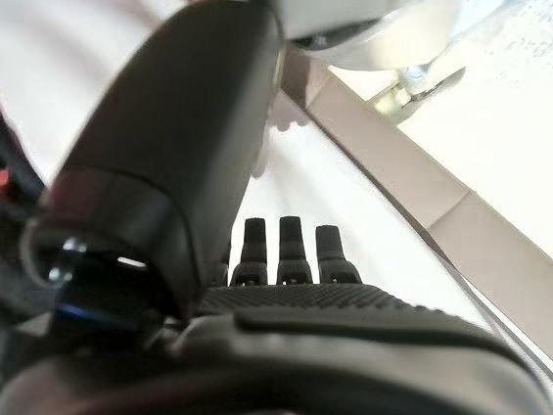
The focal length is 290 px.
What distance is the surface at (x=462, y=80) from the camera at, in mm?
Estimated at 550 millimeters.
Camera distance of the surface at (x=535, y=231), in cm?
It's 60.2 centimeters away.
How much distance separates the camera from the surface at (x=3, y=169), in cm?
The depth is 31.0 centimeters.
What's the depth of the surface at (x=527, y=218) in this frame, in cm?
It's about 60.2 centimeters away.
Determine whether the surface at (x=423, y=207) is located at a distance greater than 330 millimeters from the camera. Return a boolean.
True
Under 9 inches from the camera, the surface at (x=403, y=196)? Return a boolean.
False
